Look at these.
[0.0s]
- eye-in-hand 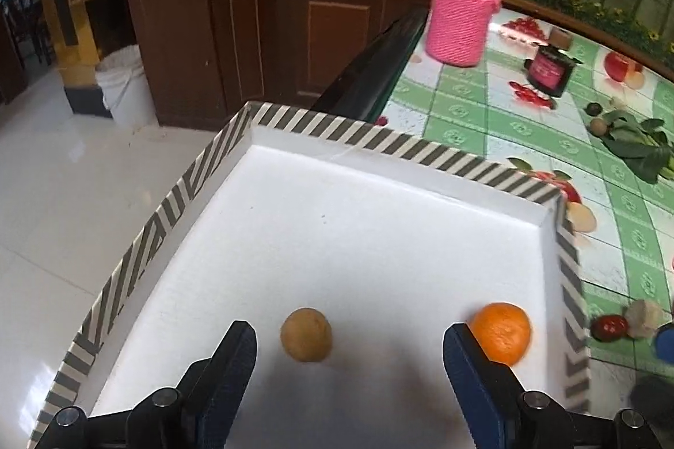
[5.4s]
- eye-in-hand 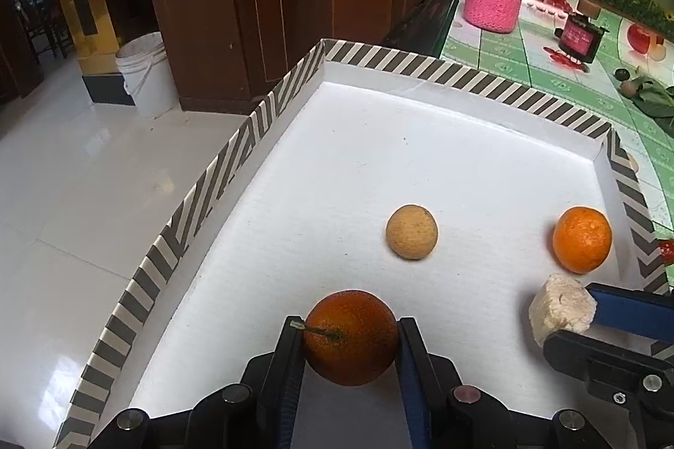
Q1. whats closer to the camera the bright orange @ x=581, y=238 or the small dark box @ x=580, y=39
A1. The bright orange.

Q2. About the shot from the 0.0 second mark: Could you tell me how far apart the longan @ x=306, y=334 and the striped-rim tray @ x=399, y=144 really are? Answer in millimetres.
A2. 135mm.

